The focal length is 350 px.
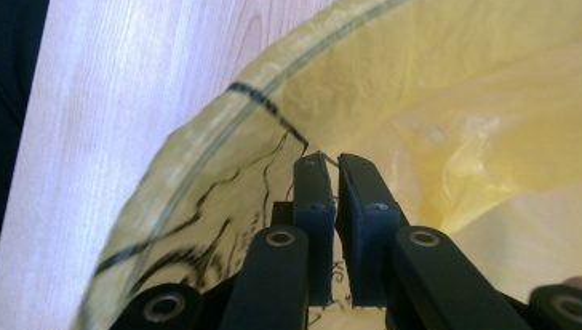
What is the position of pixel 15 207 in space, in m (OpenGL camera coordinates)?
(-0.167, -0.026, -0.214)

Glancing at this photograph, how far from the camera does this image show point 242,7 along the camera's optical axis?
0.210m

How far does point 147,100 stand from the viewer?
0.212m

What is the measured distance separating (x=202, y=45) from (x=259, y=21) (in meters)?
0.038

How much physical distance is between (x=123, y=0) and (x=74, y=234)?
5.71 inches

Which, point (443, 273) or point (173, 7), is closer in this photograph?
point (443, 273)

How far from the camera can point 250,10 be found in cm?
20.9

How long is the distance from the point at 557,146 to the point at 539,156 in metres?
0.012

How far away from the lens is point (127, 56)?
213mm

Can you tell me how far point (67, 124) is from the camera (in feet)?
0.701

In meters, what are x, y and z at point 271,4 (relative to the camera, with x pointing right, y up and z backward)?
(-0.012, 0.097, -0.209)

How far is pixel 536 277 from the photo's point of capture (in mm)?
201

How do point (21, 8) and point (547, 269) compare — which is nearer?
point (547, 269)

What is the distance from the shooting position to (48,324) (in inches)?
8.39

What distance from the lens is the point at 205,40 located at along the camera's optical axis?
0.211m

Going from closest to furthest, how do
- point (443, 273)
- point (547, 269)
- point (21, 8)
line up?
1. point (443, 273)
2. point (547, 269)
3. point (21, 8)

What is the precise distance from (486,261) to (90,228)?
23.8 cm
